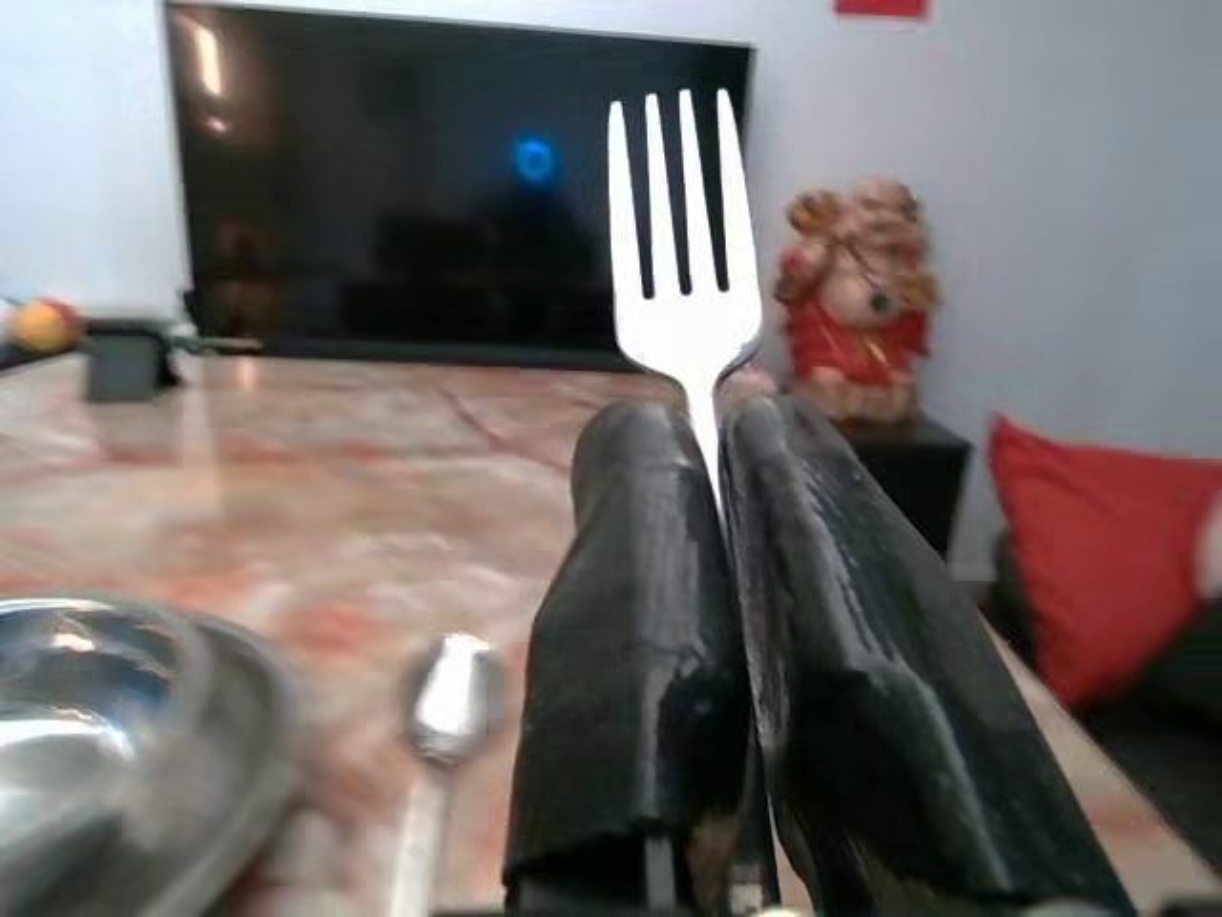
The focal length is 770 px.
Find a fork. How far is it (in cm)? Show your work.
Location: (694, 335)
Opposite edges: (616, 305), (759, 297)
Span in the image = √((759 - 616)² + (305 - 297)²) = 143 px
Physical span ≈ 2.2 cm
Depth = focal length × physical span / span in the image = 770 × 2.2 / 143 = 11.8 cm
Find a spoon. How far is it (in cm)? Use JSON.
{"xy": [451, 702], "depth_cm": 28.9}
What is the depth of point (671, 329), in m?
0.116
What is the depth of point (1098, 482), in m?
0.887
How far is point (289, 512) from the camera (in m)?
0.491
